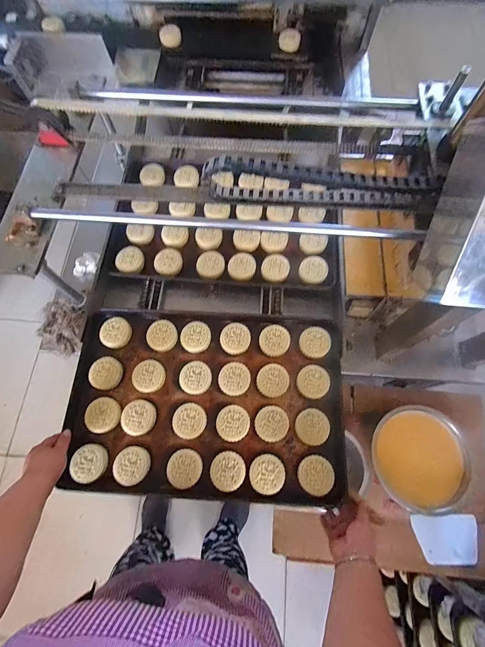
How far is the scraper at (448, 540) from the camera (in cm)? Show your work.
Edges: (410, 525), (477, 525)
Actual size ≈ 15.7 cm
Apparent size = 477 - 410 = 67 px
Focal length ≈ 300 px
Distance = focal length × actual size / apparent size = 300 × 15.7 / 67 = 70.3 cm
